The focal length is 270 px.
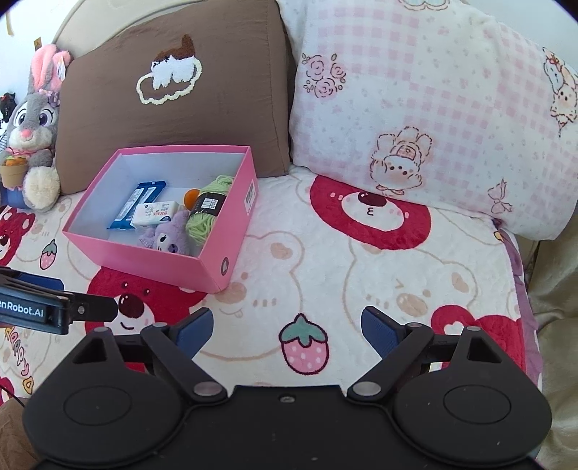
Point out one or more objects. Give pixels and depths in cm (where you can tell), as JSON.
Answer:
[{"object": "grey bunny plush", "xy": [33, 119]}, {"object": "brown pillow", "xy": [173, 80], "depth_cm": 36.7}, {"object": "pink box", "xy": [173, 260], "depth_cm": 31.0}, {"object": "pink checked pillow", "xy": [426, 101], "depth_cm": 32.5}]

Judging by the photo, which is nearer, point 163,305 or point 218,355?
point 218,355

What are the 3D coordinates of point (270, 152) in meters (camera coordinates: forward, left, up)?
(0.460, 0.030, 0.176)

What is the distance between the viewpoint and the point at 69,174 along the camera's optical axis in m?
0.495

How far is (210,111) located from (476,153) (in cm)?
45.4

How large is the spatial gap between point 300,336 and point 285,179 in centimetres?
29.7

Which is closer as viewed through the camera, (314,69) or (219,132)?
(314,69)

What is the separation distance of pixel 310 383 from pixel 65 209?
0.684 m

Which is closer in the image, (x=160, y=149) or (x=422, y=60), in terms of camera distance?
(x=422, y=60)

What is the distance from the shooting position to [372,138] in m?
0.396

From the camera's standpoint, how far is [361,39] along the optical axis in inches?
11.16

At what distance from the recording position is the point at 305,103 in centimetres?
39.7

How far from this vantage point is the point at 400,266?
38.9cm

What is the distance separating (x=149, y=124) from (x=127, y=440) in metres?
0.526

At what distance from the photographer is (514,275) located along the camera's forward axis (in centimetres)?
35.0

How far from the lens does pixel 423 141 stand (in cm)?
37.3

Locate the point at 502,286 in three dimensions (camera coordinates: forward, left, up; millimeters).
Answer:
(344, -362, -60)

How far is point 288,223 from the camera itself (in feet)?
1.458
